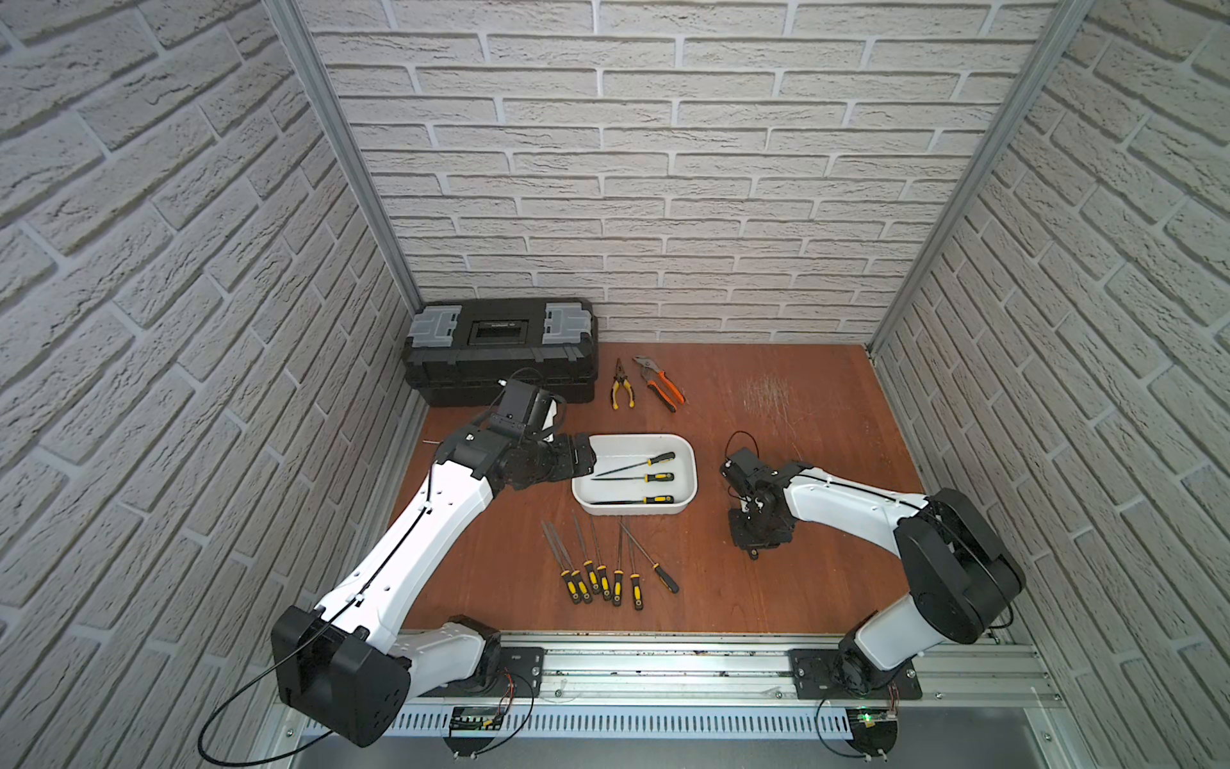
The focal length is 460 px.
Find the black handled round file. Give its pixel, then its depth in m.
(671, 584), 0.840 m
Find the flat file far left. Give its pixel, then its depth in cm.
(568, 577), 84.9 cm
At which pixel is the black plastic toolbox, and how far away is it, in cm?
(551, 343), 100.1 cm
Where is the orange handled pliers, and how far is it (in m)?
(651, 374), 1.160 m
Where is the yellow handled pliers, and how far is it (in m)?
(619, 378), 1.144 m
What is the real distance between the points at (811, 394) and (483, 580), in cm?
83.8
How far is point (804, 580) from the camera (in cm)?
85.7
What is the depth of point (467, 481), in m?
0.498
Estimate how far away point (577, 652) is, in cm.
78.6
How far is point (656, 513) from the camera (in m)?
0.923
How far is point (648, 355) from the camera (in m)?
1.205
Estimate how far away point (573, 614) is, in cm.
81.9
